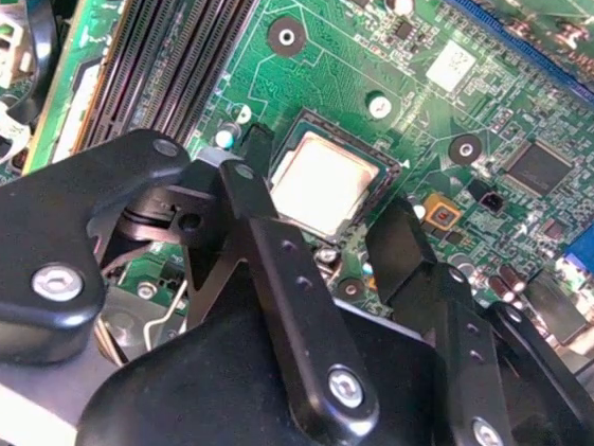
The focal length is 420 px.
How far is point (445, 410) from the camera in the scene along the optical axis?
2.86 inches

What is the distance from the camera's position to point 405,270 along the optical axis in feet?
0.419

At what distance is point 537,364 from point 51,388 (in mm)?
104

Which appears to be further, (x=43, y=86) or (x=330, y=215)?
(x=330, y=215)

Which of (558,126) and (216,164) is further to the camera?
(558,126)

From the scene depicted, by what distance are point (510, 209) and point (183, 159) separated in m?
0.128

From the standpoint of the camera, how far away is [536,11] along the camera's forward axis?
3.48 inches

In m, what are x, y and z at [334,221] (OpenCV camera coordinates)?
(0.014, 0.000, 0.157)

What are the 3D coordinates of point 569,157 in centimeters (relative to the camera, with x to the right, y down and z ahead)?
(10.0, -2.4, 15.2)

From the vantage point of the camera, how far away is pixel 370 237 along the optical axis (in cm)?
15.8

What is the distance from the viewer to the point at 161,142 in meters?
0.100

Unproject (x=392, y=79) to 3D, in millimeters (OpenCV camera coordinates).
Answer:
(32, -47, 137)

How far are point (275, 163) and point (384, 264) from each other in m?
0.051

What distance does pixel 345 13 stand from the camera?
0.414ft

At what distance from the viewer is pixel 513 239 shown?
17.1 centimetres

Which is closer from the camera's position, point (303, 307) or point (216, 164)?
point (303, 307)

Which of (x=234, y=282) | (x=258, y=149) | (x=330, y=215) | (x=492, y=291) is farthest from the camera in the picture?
(x=492, y=291)

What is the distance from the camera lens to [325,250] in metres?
0.170

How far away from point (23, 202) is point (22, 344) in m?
0.025

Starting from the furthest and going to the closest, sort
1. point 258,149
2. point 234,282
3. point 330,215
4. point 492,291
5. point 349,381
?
point 492,291, point 330,215, point 258,149, point 234,282, point 349,381

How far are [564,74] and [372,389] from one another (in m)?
0.118

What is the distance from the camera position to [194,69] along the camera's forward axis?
0.427 feet
